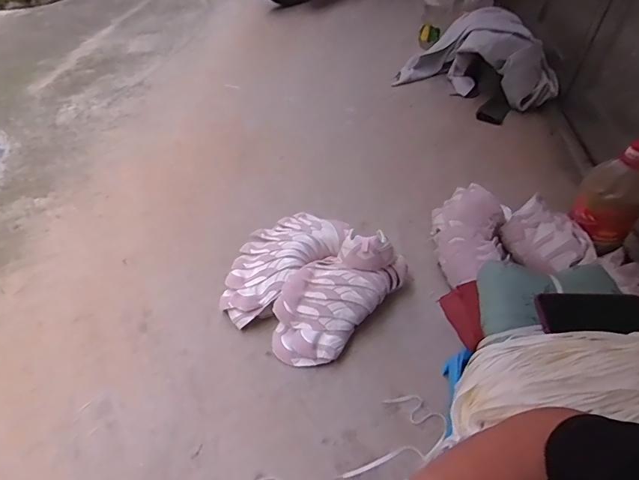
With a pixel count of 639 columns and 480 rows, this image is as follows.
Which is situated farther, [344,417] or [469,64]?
[469,64]

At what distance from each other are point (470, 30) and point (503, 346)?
6.596ft

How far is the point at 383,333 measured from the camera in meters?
1.098

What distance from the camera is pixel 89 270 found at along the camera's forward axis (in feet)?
4.188

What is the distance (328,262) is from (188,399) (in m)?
0.457

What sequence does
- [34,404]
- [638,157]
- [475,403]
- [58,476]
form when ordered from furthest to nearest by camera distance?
1. [638,157]
2. [34,404]
3. [58,476]
4. [475,403]

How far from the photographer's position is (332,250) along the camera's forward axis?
1179 millimetres

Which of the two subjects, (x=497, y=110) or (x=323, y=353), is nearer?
(x=323, y=353)

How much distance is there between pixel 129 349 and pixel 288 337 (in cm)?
40.3

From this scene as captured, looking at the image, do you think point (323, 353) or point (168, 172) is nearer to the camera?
point (323, 353)

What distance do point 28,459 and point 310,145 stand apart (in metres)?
1.324

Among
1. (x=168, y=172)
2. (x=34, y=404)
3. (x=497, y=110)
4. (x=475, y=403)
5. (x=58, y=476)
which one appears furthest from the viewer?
(x=497, y=110)

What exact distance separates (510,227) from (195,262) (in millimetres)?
925

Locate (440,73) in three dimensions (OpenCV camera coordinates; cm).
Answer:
(68.9, -94.6, 244.1)

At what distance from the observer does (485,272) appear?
0.812 m

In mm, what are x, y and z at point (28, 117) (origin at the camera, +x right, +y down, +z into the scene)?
(-1357, -571, 2004)

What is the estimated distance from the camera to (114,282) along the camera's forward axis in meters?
1.232

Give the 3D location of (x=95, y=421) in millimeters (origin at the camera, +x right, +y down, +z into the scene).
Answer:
(-479, 387, 918)

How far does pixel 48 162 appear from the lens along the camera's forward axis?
171.0cm

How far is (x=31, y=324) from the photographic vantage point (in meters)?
1.126

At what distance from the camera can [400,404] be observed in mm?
962

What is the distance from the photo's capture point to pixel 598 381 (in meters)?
0.594

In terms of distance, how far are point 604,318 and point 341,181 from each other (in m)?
1.116
